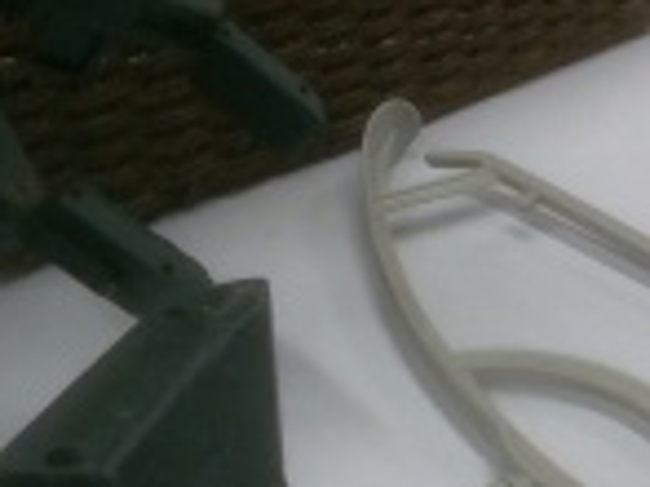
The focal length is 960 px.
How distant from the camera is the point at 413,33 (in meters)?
0.447

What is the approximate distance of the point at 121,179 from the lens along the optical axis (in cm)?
41.0

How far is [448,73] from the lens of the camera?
0.463 m

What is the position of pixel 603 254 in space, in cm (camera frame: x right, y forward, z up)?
(10.2, 34.2, -0.4)

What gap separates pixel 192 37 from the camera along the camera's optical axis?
0.962 ft

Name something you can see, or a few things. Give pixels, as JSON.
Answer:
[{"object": "hanger", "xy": [590, 405]}]

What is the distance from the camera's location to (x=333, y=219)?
1.308ft

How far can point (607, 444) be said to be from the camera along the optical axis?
0.259 metres

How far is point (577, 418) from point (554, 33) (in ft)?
0.897

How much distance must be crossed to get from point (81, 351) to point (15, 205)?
0.116 meters

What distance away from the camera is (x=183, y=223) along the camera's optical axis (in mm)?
418

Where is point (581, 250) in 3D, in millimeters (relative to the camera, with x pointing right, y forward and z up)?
(95, 347, -2)

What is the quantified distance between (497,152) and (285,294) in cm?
12.8

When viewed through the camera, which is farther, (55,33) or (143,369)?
(55,33)

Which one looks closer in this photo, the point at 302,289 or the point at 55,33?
the point at 55,33

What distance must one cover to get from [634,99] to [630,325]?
0.185 meters

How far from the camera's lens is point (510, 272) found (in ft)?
1.125
